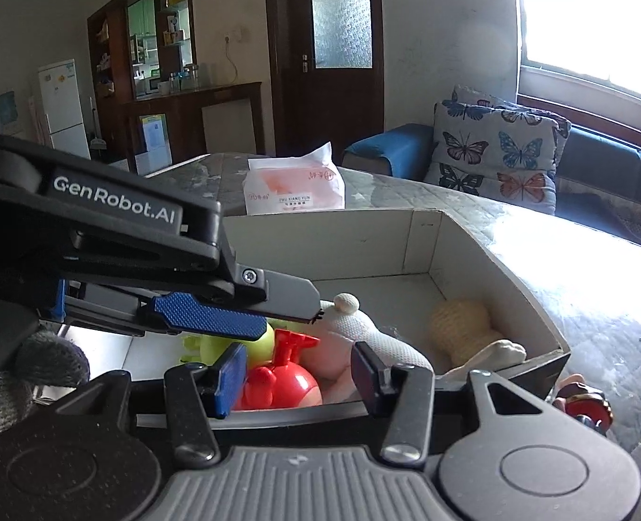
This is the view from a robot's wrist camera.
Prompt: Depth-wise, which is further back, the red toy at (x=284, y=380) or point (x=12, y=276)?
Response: The red toy at (x=284, y=380)

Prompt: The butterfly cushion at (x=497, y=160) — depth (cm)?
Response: 135.7 centimetres

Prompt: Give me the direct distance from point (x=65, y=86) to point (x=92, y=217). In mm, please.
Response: 4478 millimetres

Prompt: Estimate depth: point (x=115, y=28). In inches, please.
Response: 118.4 inches

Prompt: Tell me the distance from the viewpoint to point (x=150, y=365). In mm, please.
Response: 229 millimetres

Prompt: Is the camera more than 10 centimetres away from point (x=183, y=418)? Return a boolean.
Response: False

